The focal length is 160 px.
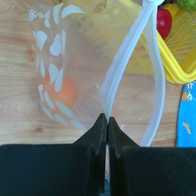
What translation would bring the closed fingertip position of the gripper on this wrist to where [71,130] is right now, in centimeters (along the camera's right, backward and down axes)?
(-7.3, -24.8, 6.1)

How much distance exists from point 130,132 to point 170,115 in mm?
153

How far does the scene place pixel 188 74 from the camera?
20.1cm

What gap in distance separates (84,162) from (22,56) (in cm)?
37.5

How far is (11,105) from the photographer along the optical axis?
35.2 cm

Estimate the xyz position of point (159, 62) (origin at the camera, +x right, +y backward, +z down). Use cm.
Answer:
(6.1, -15.6, -3.5)

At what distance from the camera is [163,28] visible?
1.075 feet

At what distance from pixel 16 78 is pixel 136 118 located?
0.32m

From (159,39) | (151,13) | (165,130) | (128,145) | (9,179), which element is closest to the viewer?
(9,179)

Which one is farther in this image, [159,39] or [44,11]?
[44,11]

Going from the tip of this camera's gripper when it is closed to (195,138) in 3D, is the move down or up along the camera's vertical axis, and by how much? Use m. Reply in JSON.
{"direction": "down", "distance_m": 0.121}

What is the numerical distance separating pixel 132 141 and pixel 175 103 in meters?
0.48

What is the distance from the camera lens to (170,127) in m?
0.50

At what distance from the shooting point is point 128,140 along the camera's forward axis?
0.09m

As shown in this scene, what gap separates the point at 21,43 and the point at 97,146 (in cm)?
35.4

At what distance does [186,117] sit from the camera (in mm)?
516

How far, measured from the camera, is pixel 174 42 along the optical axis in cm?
31.7

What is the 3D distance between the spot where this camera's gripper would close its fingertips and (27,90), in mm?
272

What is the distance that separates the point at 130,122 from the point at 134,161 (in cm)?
43.3

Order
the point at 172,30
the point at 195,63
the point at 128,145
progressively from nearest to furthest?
the point at 128,145, the point at 195,63, the point at 172,30

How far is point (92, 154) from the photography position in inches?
1.62

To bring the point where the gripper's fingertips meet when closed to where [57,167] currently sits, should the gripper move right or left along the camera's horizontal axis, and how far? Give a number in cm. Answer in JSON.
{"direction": "left", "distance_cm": 1.7}

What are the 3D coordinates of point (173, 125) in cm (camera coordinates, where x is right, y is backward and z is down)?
(24.7, -50.6, 9.2)

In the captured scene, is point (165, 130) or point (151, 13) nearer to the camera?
point (151, 13)

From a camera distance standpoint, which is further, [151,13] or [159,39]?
[159,39]

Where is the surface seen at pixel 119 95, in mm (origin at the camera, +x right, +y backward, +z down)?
(61, -441, -8)

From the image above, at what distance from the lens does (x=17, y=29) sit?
352mm
